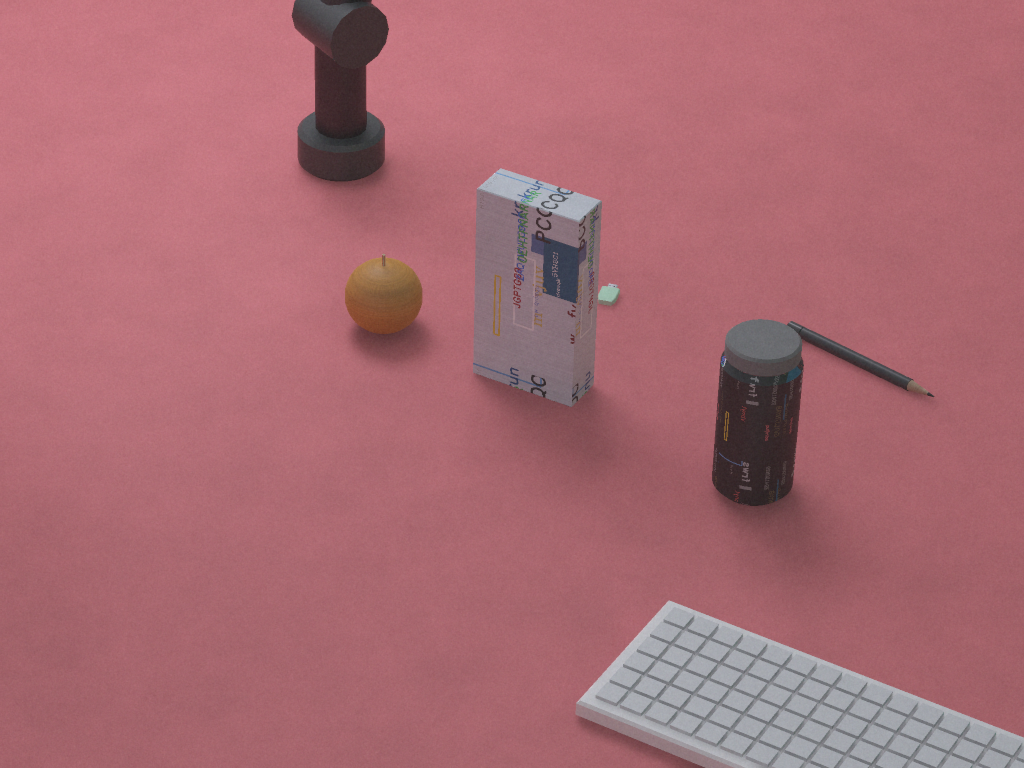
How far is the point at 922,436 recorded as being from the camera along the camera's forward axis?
2430 mm

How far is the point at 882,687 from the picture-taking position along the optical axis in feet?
7.096

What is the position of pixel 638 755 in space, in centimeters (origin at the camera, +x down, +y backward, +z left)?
(24.7, -212.7, -8.4)

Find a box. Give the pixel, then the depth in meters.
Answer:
(536, 286), 2.406 meters

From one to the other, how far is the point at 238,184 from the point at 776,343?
0.605m

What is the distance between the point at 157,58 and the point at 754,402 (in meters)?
0.824

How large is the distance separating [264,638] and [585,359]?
1.236 ft

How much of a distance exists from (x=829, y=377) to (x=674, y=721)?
45.1 cm

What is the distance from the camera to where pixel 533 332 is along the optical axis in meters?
2.431

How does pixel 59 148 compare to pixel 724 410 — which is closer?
pixel 724 410

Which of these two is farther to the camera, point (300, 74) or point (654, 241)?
point (300, 74)

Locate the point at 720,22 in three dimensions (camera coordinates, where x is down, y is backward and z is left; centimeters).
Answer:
(-33.4, -295.7, -19.3)

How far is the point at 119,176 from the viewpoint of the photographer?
2.711 metres

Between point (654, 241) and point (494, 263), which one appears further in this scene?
point (654, 241)

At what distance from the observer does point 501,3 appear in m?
2.978

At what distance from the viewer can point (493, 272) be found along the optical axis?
2.421m

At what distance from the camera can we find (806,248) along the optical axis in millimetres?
2643

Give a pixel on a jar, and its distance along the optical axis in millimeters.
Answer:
(758, 412), 2298 millimeters

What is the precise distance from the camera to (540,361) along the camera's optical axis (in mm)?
2442
